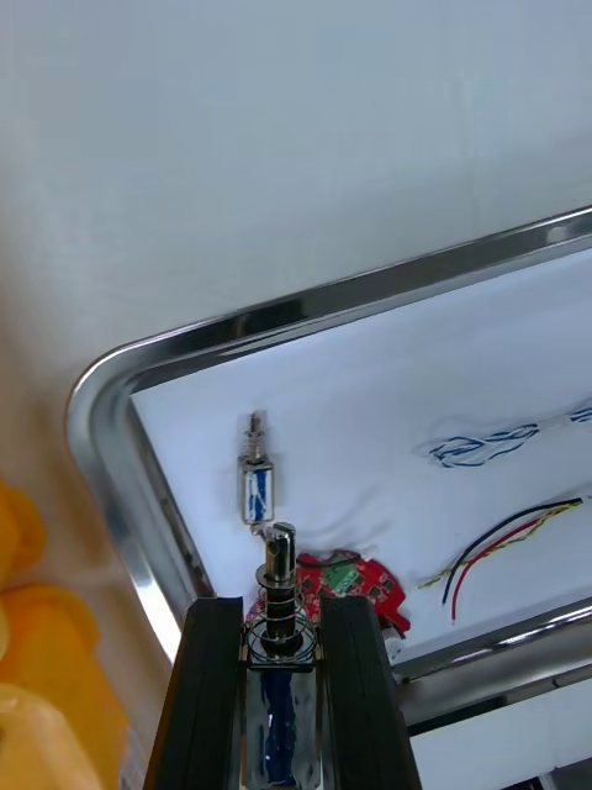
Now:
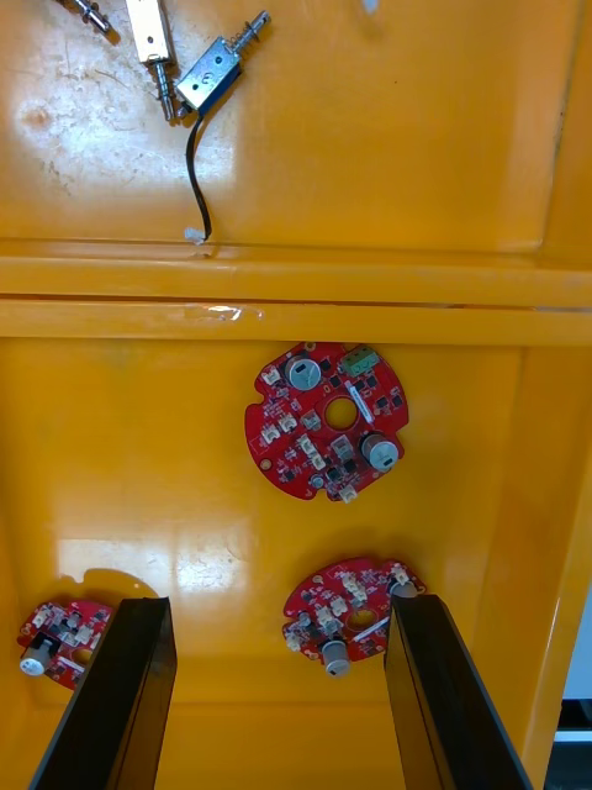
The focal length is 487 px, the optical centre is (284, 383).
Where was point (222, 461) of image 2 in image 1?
out of view
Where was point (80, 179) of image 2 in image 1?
out of view
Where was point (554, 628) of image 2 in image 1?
out of view
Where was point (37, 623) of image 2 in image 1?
out of view
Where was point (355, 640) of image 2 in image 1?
out of view
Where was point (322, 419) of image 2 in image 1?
out of view
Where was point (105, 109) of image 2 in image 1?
out of view
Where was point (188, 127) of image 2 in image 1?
out of view
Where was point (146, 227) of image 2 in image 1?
out of view
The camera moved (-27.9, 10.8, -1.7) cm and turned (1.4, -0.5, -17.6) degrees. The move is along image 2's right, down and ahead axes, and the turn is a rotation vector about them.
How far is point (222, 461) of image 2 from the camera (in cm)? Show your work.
Match in image 1: out of view, so can't triangulate
Estimated depth ~ 28.1 cm
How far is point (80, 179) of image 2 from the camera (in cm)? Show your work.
Match in image 1: out of view, so can't triangulate
Estimated depth ~ 23.7 cm
